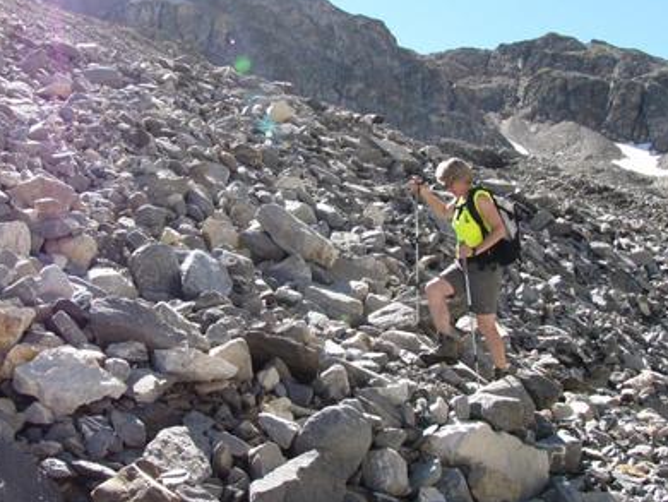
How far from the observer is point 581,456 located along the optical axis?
5.62 m

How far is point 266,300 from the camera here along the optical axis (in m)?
6.99

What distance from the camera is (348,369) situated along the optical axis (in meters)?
5.73

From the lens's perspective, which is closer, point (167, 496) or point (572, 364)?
point (167, 496)

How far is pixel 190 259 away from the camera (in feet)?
22.4

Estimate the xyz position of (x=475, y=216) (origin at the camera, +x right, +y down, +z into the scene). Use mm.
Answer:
(1136, -277, 6654)

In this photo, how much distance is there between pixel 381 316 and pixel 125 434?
3386 mm

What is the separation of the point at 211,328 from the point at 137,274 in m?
1.20

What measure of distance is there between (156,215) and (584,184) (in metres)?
23.6

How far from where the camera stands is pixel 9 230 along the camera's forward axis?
6.14 meters

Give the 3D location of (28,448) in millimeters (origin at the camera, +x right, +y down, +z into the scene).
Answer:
(-1597, 1028, 4305)

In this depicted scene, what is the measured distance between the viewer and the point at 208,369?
5.06m

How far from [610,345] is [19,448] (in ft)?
22.8

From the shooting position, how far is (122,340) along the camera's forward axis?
521 centimetres

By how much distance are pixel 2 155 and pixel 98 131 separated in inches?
74.4

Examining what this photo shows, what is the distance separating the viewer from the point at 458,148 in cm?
3342

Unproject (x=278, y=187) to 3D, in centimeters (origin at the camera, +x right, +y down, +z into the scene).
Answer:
(-69, -78, 1012)

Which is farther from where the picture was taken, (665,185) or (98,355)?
(665,185)

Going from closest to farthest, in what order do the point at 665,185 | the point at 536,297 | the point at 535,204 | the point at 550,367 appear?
the point at 550,367 → the point at 536,297 → the point at 535,204 → the point at 665,185

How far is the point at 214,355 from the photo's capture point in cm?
520

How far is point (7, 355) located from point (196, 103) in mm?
8637

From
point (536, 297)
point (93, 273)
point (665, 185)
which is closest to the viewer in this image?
point (93, 273)
